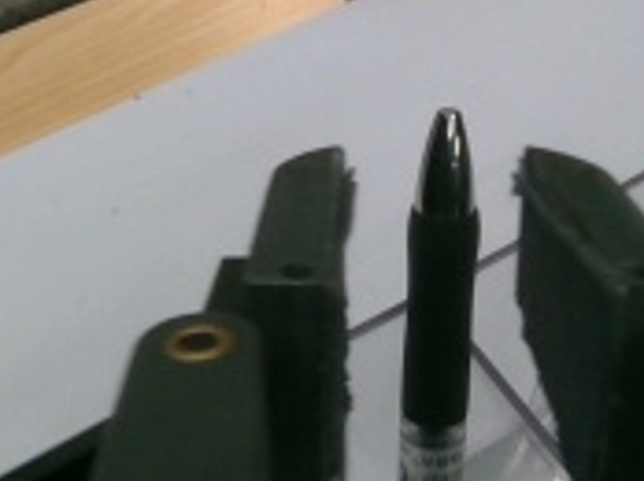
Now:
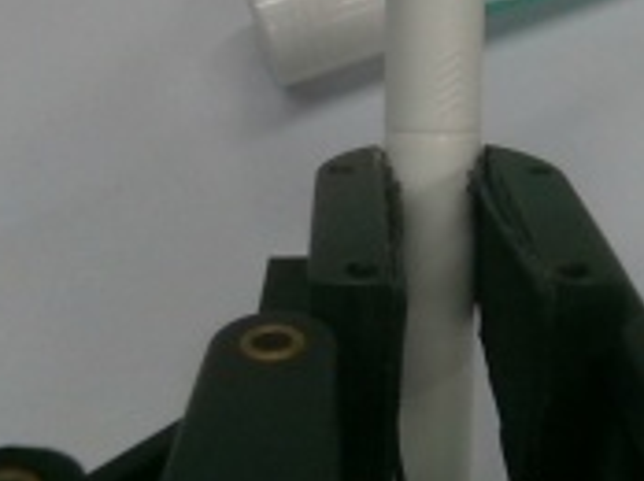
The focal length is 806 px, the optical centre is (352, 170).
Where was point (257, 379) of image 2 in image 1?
on the gripper
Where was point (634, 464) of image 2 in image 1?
on the gripper
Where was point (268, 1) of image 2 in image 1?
out of view
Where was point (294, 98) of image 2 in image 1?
out of view
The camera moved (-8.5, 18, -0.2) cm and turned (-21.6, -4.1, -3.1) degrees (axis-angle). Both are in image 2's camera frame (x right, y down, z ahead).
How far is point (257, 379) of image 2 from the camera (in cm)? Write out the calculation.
In image 1: it moves with the camera, so can't triangulate
Estimated depth ≈ 6.6 cm
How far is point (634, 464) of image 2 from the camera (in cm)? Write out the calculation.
In image 1: it moves with the camera, so can't triangulate
Estimated depth ≈ 7.2 cm
